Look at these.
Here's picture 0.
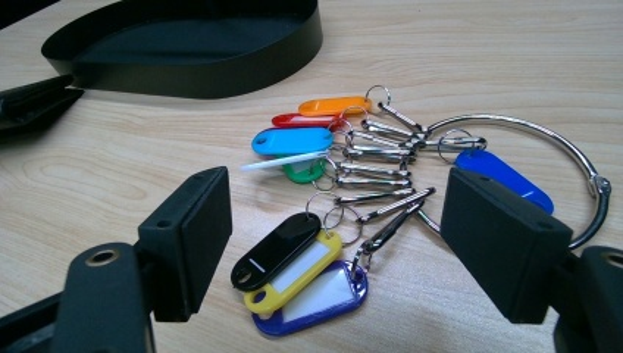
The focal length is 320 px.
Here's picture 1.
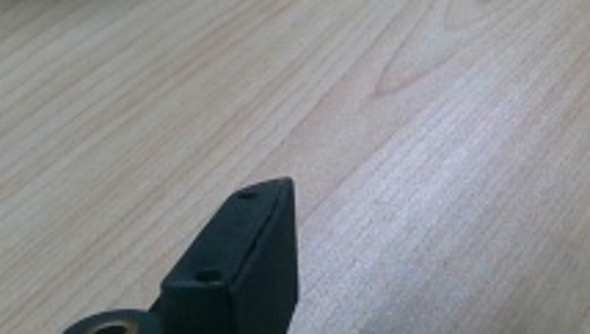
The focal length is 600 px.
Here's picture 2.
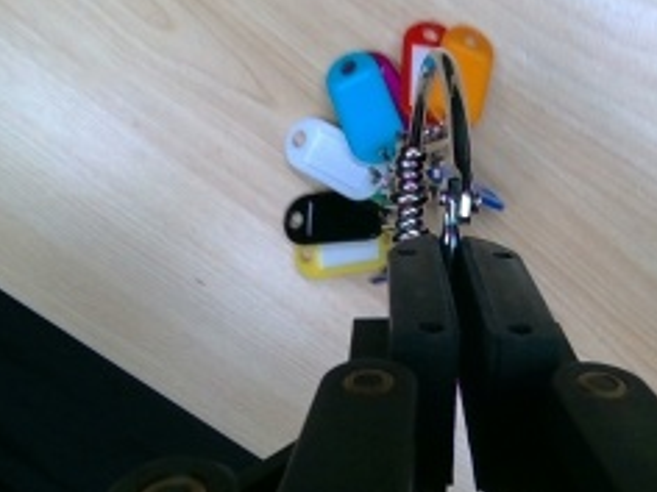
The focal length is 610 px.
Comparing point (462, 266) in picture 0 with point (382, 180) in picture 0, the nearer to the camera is point (462, 266) in picture 0.
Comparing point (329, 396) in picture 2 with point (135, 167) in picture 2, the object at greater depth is point (135, 167) in picture 2.
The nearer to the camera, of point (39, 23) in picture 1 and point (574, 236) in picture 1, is point (574, 236) in picture 1.
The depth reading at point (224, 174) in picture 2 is 26 cm.
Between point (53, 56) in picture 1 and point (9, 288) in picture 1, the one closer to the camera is point (9, 288) in picture 1.
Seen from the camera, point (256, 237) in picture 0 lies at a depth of 15 cm.
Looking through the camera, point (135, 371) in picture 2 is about 28 cm away.
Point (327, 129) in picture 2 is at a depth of 24 cm.
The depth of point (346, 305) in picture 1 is 12 cm.
